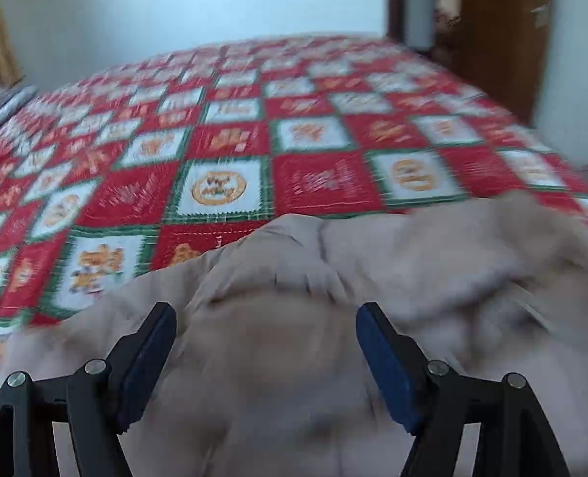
Taking depth into account, the point at (94, 31) and the point at (132, 217) are 2.0m apart.
The point at (235, 111) lies at roughly 0.4m from the camera.
The point at (185, 7) lies at a distance from the point at (187, 32) of about 0.2m.
The z-distance from the camera to the point at (142, 21) is 1.3m.
In this image, the depth of the point at (477, 105) is roughly 0.4m.
